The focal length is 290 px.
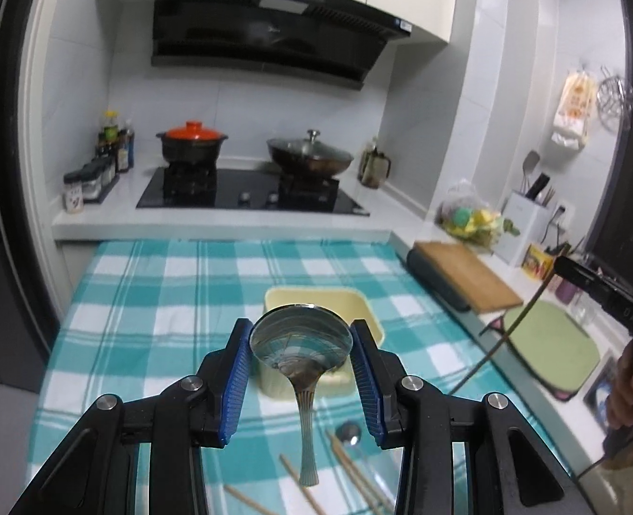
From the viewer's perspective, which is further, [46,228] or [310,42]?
[310,42]

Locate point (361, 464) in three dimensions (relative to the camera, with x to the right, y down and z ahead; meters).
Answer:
(0.066, 0.287, 0.332)

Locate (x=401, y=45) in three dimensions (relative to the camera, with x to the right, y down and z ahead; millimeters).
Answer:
(417, -987, 1079)

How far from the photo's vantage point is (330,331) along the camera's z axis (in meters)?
0.112

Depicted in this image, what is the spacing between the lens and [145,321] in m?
0.462

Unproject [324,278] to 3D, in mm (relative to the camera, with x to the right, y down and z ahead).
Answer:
(19, 50, 712)

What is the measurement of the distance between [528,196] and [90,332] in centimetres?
128.4

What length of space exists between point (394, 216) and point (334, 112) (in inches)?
22.44

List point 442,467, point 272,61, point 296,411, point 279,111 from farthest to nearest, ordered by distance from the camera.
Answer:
point 279,111 > point 272,61 > point 296,411 > point 442,467

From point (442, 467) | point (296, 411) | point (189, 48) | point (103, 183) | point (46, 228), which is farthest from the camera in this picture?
point (189, 48)

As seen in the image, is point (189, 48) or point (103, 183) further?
point (189, 48)

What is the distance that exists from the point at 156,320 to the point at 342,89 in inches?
46.85

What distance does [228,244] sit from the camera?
74.4 cm

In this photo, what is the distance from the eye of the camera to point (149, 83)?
882 mm

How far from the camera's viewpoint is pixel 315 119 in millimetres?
1212

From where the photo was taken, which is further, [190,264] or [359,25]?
[359,25]

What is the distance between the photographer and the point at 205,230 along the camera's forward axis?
0.717 metres

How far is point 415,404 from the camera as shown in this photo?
0.068 meters

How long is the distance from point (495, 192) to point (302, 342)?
111.6cm

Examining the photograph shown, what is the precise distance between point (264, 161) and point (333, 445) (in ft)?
3.790

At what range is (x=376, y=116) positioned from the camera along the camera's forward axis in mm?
1290

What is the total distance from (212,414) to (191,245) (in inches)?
27.82

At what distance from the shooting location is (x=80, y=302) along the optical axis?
1.443ft
